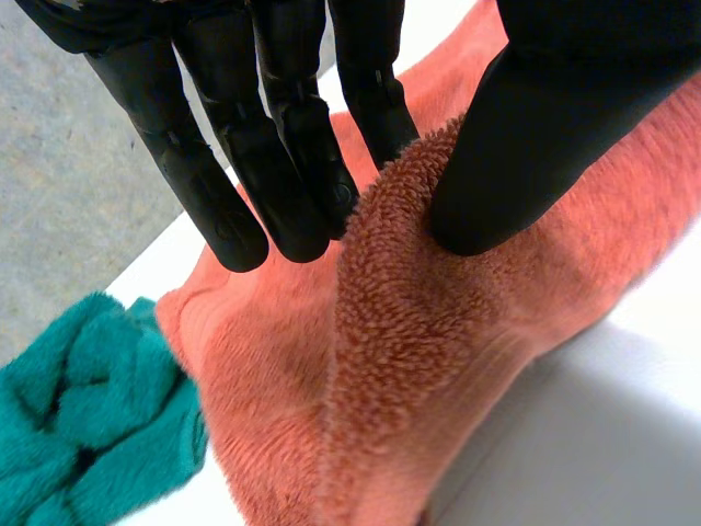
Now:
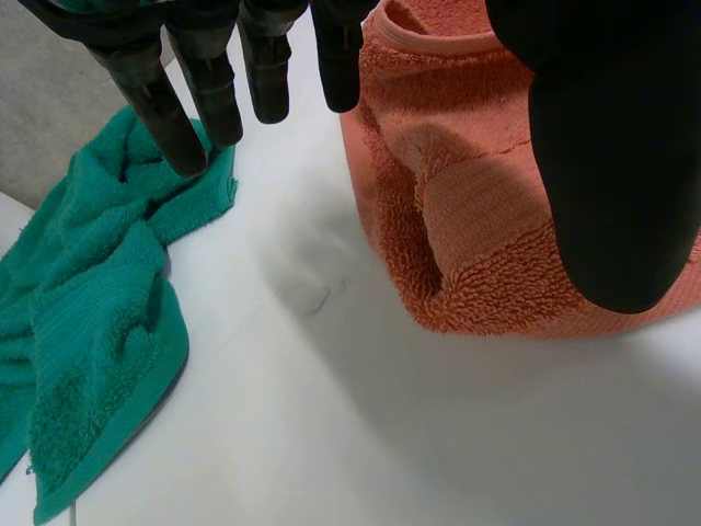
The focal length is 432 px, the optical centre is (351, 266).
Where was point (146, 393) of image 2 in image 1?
out of view
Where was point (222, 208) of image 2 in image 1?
[183, 477]
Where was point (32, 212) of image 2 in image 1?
out of view
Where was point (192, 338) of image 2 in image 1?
out of view
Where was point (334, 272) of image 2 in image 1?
out of view
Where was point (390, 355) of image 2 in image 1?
out of view
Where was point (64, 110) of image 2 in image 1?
[36, 293]
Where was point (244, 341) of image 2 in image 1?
out of view
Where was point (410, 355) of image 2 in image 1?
out of view
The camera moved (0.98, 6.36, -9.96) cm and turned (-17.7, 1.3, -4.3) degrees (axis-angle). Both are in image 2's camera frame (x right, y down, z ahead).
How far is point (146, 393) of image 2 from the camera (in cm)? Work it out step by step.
Match in image 1: out of view, so can't triangulate
Depth by eye ≈ 22.5 cm
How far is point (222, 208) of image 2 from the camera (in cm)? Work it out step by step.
Match in image 1: (183, 477)
Lens distortion: small
Corrected for the turn = (183, 477) rotated by (17.7, -1.3, 4.3) degrees = (178, 318)
Disparity in y = 318 - 208 = 110 px
Pixels from centre = 318 - 266 = 52 px
Depth = (focal length * move down - pixels from centre * move ahead) / disparity = (432 * 6.36 - 52 * (-9.96)) / 110 = (2747.52 - (-517.92)) / 110 = 3265.44 / 110 = 29.7 cm
